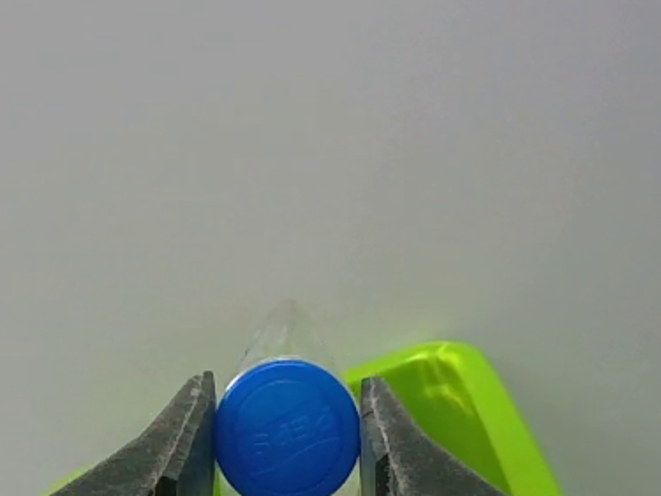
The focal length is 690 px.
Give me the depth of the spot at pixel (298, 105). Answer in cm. 39.7cm
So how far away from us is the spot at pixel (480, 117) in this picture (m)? 0.386m
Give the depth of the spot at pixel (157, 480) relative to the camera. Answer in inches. 3.5in
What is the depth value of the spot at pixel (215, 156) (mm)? 408mm
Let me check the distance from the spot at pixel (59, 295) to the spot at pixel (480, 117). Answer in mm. 280mm
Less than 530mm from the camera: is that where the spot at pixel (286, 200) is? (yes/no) Yes
